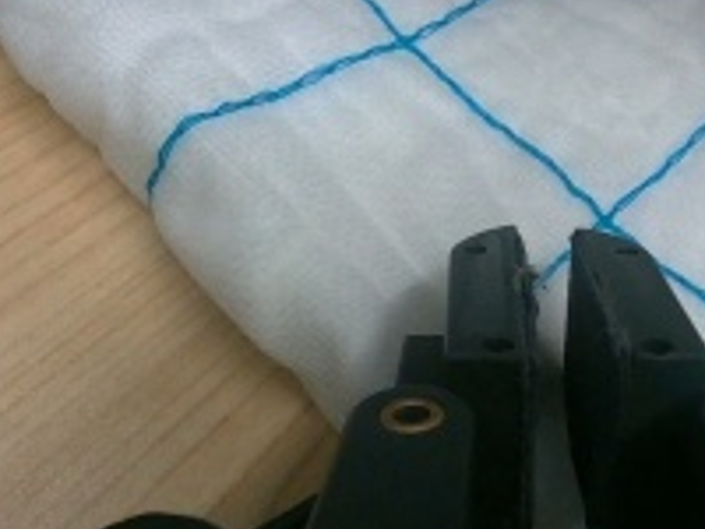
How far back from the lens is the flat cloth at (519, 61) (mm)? Around 139mm.
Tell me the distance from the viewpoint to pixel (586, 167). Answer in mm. Its depth is about 127mm.
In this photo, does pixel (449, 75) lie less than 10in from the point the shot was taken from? yes
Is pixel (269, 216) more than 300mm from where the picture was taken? no
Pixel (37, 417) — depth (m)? I'd say 0.104m.
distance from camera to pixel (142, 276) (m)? It's 0.116m away.
